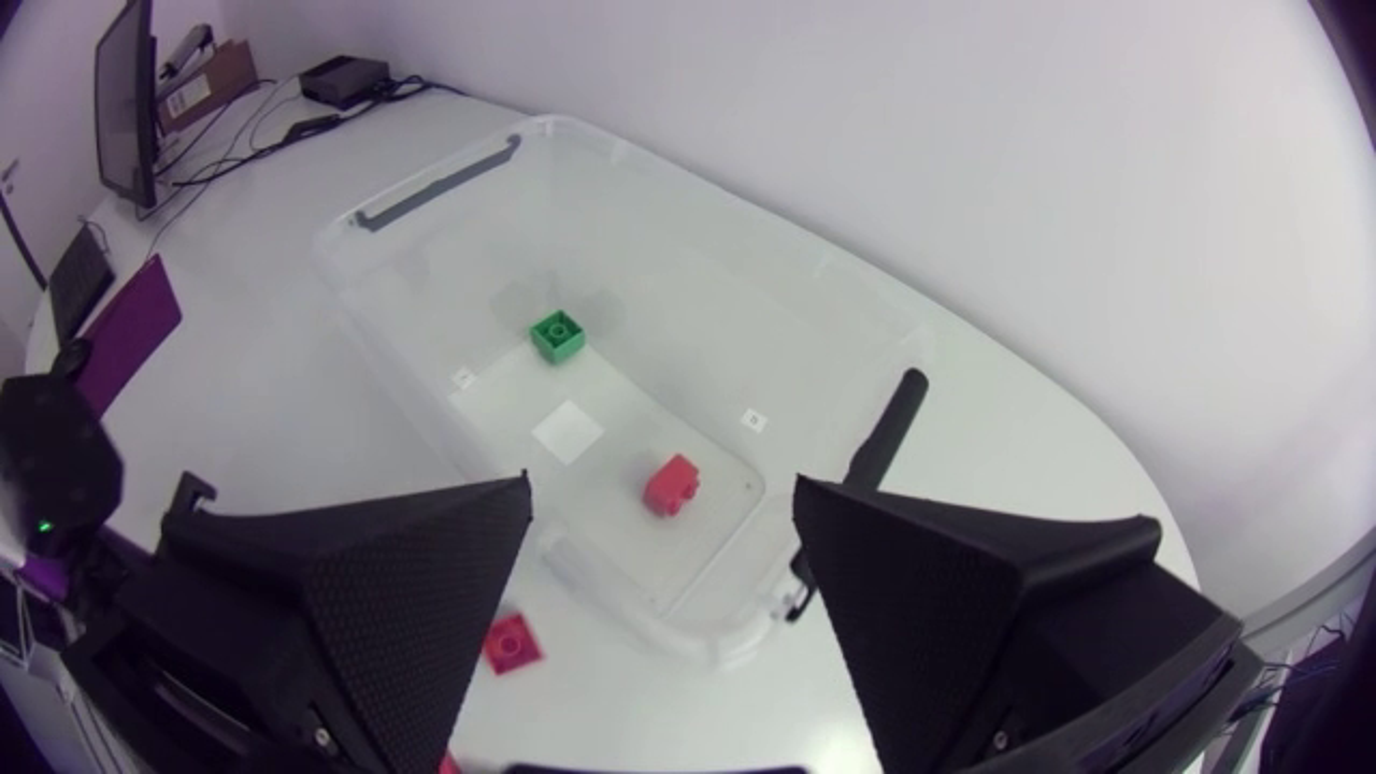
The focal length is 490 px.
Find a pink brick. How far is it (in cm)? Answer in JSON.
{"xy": [676, 484], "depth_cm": 30.7}
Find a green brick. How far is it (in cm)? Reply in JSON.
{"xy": [555, 332], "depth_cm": 38.1}
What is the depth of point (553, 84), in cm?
60.1
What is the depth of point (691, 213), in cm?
26.6
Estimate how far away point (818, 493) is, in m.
0.096
